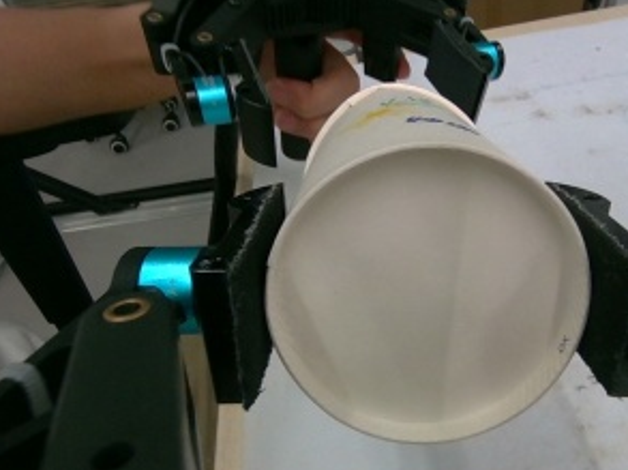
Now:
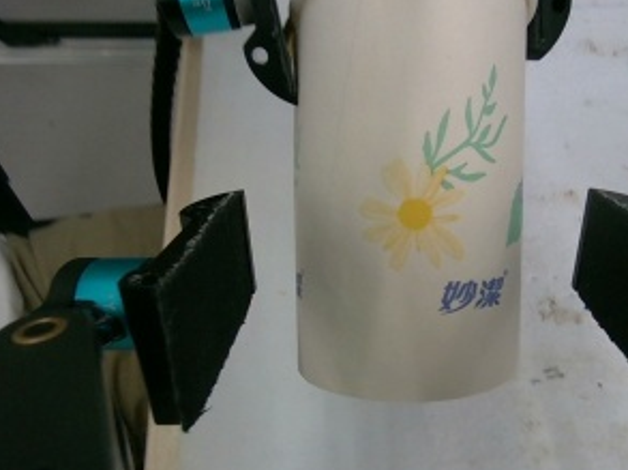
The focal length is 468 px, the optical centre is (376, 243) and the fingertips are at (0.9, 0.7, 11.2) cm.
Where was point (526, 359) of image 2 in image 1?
[569, 367]
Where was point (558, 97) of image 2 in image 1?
[562, 151]
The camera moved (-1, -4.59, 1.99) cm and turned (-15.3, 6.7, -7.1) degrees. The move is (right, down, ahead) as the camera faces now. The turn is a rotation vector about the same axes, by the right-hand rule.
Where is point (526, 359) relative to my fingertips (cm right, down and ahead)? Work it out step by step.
In image 1: (569, 367)
Lens distortion: small
Without the rotation = (569, 367) rotated by (15.3, -6.7, 7.1) degrees = (494, 255)
Shift in y = 255 - 359 = -104 px
Pixels from centre = 255 - 243 = 12 px
Depth = (focal length * move down - pixels from centre * move ahead) / shift = (468 * (-4.59) - 12 * 1.99) / (-104) = (-2148.12 - 23.88) / (-104) = -2172 / (-104) = 20.9 cm
Right of the camera = (x - centre x) * depth / focal length = (526 - 376) * 20.9 / 468 = 6.7 cm
Down from the camera = (y - centre y) * depth / focal length = (359 - 243) * 20.9 / 468 = 5.2 cm
Offset = (right, down, depth) - fingertips = (6.7, 5.2, 20.9) - (0.9, 0.7, 11.2) = (5.8, 4.5, 9.7) cm
Between the fingers? no
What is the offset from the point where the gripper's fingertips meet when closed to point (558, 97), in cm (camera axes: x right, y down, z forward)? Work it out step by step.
In image 1: (562, 151)
Lens distortion: small
Without the rotation = (562, 151) rotated by (15.3, -6.7, 7.1) degrees = (532, 40)
Shift in y = 40 - 97 = -57 px
Pixels from centre = 40 - 243 = -203 px
Depth = (focal length * move down - pixels from centre * move ahead) / shift = (468 * (-4.59) - (-203) * 1.99) / (-57) = (-2148.12 - (-403.97)) / (-57) = -1744.15 / (-57) = 30.6 cm
Right of the camera = (x - centre x) * depth / focal length = (558 - 376) * 30.6 / 468 = 11.9 cm
Down from the camera = (y - centre y) * depth / focal length = (97 - 243) * 30.6 / 468 = -9.5 cm
Offset = (right, down, depth) - fingertips = (11.9, -9.5, 30.6) - (0.9, 0.7, 11.2) = (11.0, -10.2, 19.4) cm
Between the fingers? no
